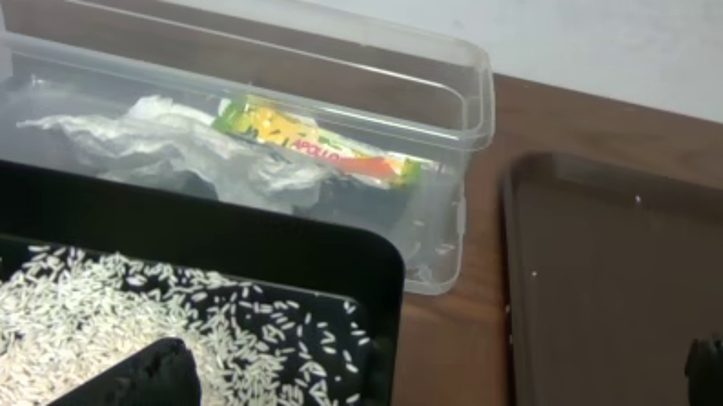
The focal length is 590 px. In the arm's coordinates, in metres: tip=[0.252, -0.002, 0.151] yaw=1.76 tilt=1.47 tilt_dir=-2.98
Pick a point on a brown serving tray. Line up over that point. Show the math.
Brown serving tray: at (660, 263)
Where the gripper would land: below the image
Offset right in the image ≈ 0.196 m
Offset up in the image ≈ 0.246 m
Image right, in the arm's axes = (cos(yaw), sin(yaw)) = (cos(1.76), sin(1.76)) = (-0.188, 0.982)
Image up, in the arm's axes = (-sin(yaw), cos(yaw)) = (-0.982, -0.188)
Move = offset right * image right + offset up * image up = 0.196 * (-0.188, 0.982) + 0.246 * (-0.982, -0.188) = (-0.278, 0.146) m
Goal = tip + move = (0.252, -0.002) + (-0.278, 0.146) = (-0.026, 0.144) m
Length of the move = sqrt((-0.278)^2 + 0.146^2) = 0.314 m
Lined up before moving (within 0.02 m)? 0.314 >= 0.02, so no
